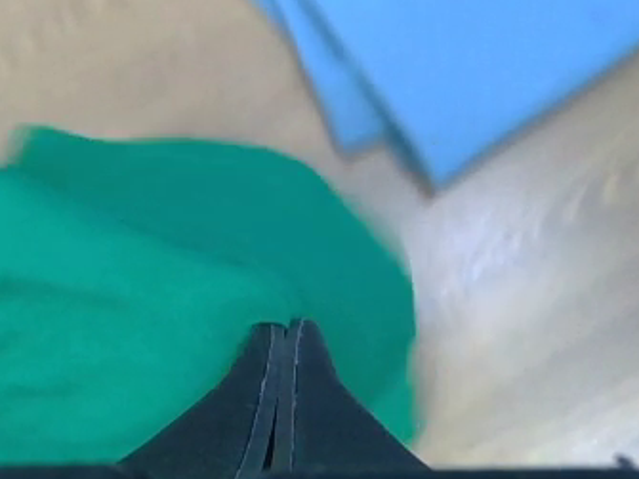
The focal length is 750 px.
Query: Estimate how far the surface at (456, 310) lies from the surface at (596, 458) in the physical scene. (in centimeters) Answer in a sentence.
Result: The Euclidean distance from the surface at (596, 458) to the surface at (456, 310) measures 10.3cm.
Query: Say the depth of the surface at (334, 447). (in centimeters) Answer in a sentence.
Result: In camera coordinates, the surface at (334, 447) has a depth of 8.5cm.
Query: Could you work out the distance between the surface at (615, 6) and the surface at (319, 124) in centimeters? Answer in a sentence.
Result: As the crow flies, the surface at (615, 6) to the surface at (319, 124) is 16.3cm.
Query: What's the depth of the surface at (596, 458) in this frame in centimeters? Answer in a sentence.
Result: The surface at (596, 458) is at a depth of 38.2cm.
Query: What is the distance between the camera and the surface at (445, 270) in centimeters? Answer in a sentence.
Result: The depth of the surface at (445, 270) is 40.0cm.
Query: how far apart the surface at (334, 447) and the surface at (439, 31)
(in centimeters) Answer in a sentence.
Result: The distance separating the surface at (334, 447) and the surface at (439, 31) is roughly 32.5cm.
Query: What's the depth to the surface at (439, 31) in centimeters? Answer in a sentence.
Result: From where the picture was taken, the surface at (439, 31) is about 37.8cm away.
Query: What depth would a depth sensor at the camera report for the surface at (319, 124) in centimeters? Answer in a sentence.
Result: The z-distance from the camera to the surface at (319, 124) is 41.5cm.
